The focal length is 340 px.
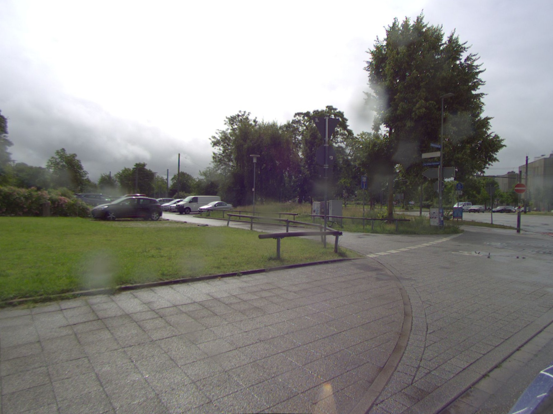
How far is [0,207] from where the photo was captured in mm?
18406

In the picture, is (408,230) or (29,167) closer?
(408,230)

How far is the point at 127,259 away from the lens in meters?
6.62

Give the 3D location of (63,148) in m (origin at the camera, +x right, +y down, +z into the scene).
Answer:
(-21.75, -5.75, 34.93)

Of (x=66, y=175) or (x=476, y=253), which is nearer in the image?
(x=476, y=253)

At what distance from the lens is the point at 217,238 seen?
439 inches

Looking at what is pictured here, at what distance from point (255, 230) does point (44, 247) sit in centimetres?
821

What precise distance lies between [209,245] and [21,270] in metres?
4.28

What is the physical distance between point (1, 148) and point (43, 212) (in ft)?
164

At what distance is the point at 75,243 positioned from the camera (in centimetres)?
864

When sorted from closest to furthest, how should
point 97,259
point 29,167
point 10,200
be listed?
point 97,259 < point 10,200 < point 29,167

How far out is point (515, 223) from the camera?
90.2 ft

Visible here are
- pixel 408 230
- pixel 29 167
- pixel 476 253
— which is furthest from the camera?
pixel 29 167

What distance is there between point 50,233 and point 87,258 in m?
6.12

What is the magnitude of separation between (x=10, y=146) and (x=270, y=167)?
53.9 meters

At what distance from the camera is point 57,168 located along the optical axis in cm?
3385

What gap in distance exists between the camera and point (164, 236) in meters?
11.1

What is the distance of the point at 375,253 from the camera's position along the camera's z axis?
9449 mm

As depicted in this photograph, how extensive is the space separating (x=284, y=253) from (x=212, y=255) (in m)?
1.74

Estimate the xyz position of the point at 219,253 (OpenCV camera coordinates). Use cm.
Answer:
(-130, 103, 789)

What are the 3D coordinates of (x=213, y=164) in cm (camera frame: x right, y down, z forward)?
(-949, -622, 5126)

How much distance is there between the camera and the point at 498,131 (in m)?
28.5
